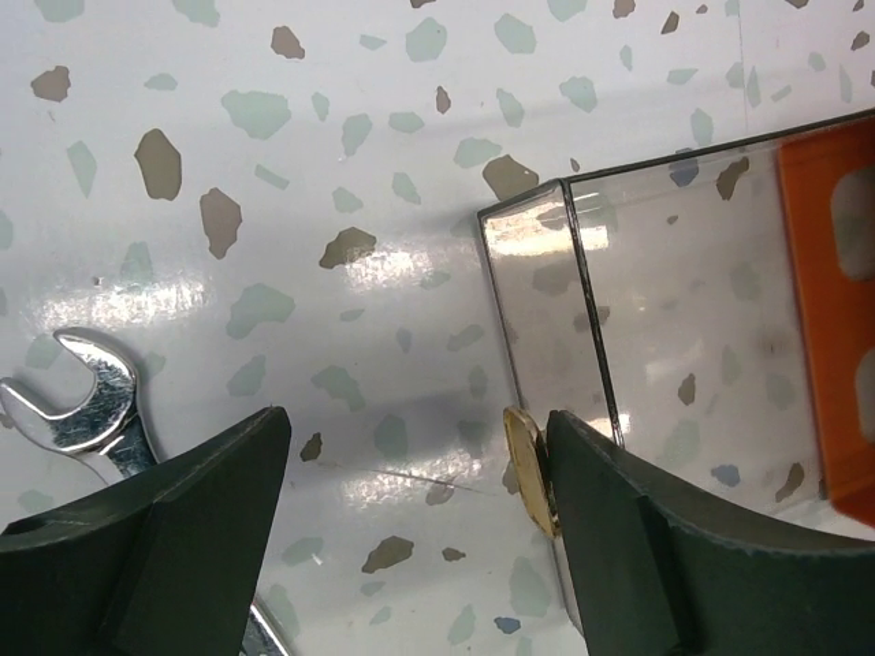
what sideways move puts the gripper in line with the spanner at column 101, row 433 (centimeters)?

9.6 centimeters to the left

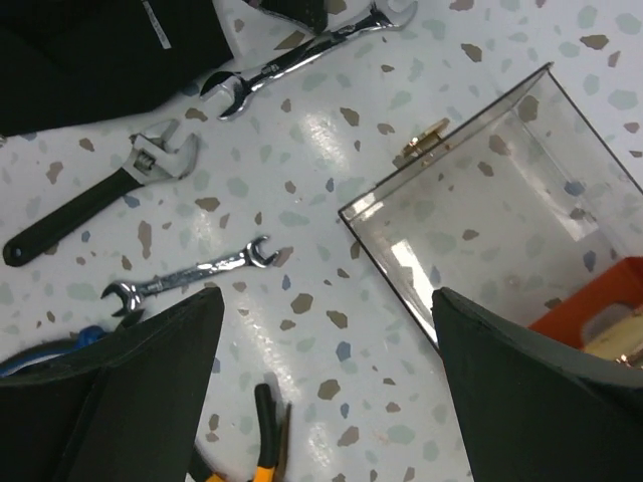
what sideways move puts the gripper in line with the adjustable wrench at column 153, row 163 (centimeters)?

14.1 centimeters to the left

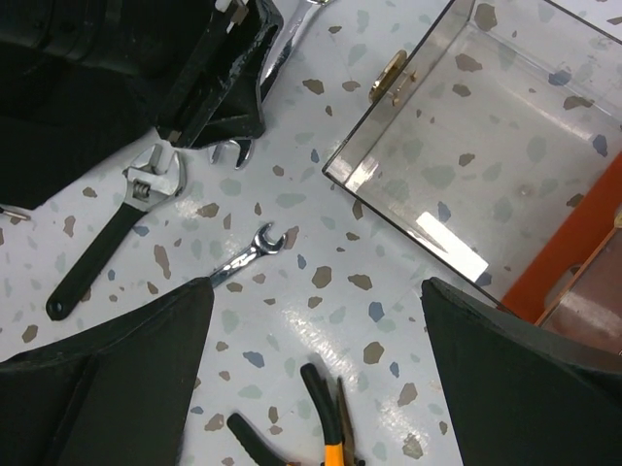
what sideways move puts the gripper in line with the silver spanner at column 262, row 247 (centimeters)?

4.4 centimeters to the left

